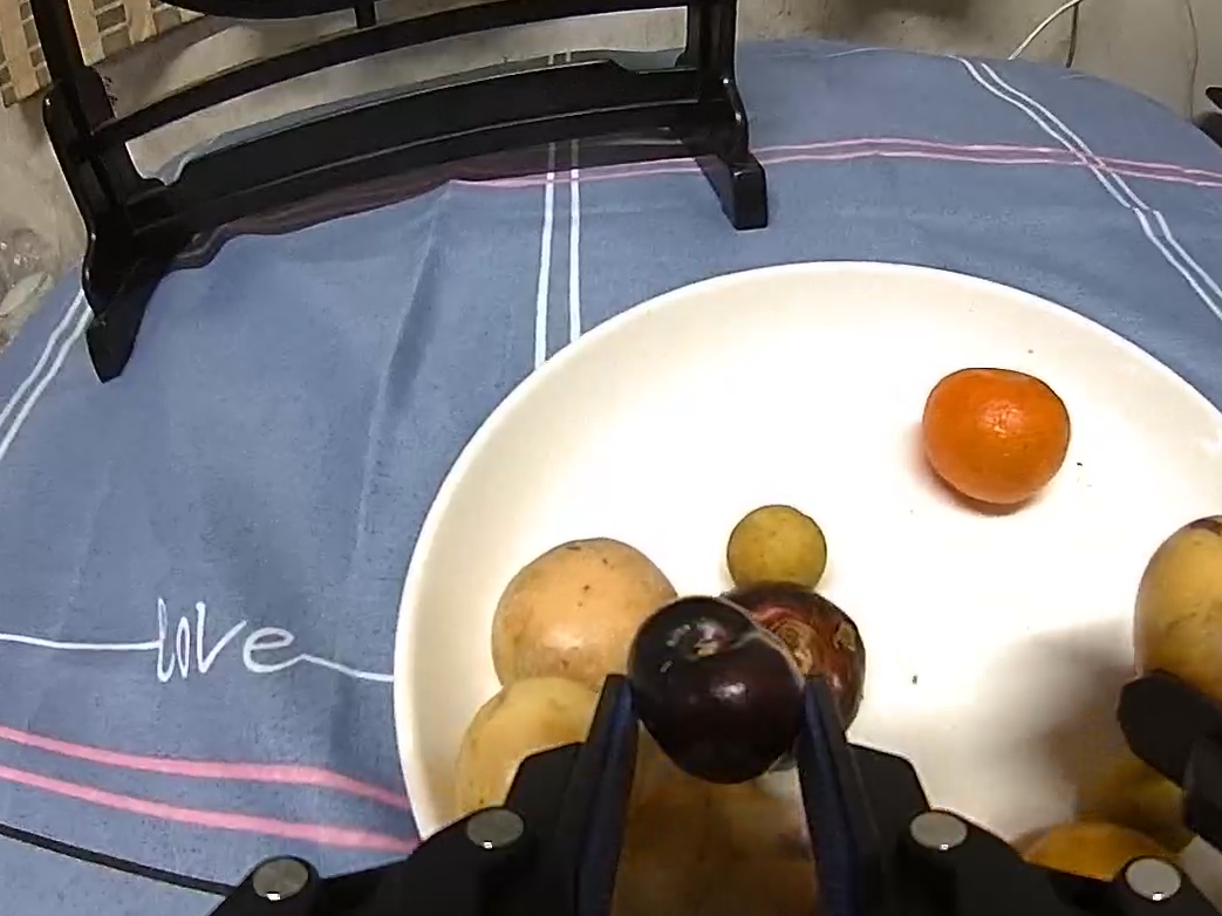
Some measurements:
[INFO] width (the small round dark purple fruit at (716, 688)): 25 millimetres
[INFO] Distance (the white oval plate at (714, 330), the small round dark purple fruit at (716, 688)): 145 millimetres
[INFO] more remote of the white oval plate at (714, 330) and the small round dark purple fruit at (716, 688): The white oval plate
